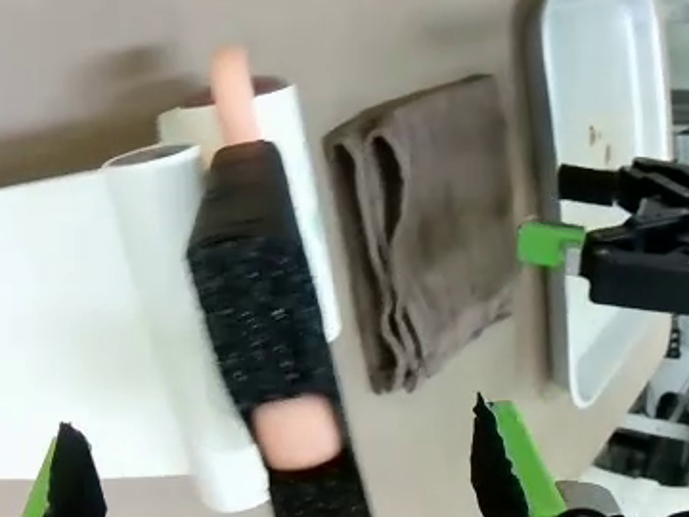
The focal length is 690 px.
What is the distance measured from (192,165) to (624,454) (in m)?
2.587

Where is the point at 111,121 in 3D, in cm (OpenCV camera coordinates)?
(-8.9, -5.3, 25.2)

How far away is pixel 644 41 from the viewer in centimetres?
70.7

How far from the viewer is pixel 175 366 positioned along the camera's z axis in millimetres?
184

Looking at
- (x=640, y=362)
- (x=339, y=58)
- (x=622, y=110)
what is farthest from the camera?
(x=640, y=362)

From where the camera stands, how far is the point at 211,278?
113 mm

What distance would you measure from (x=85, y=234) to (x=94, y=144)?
0.076 meters

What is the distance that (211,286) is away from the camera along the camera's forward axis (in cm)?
11.3

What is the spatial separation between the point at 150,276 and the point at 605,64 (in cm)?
59.2

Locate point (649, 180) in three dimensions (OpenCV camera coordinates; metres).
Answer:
(0.175, -0.044, 0.369)

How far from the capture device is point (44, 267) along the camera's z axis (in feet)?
0.620

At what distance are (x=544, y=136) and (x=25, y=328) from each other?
16.48 inches

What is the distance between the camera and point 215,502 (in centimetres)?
19.7

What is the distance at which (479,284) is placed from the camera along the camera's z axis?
44.5 cm

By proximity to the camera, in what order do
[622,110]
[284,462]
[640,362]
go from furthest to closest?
[640,362]
[622,110]
[284,462]

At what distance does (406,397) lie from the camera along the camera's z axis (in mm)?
423

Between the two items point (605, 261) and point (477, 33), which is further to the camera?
point (477, 33)

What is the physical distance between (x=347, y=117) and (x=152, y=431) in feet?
0.677

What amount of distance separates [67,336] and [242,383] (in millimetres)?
100

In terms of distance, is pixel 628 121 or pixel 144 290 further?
pixel 628 121

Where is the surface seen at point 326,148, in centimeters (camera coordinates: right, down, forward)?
(-0.9, -5.6, 34.6)

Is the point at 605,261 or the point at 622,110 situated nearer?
the point at 605,261

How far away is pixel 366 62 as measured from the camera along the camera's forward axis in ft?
1.190
